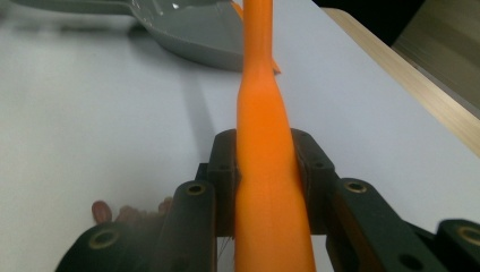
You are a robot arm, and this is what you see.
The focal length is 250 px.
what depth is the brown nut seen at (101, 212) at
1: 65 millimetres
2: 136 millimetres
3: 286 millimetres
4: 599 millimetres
2

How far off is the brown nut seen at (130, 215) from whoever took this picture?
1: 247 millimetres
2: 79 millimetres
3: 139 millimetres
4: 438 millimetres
3

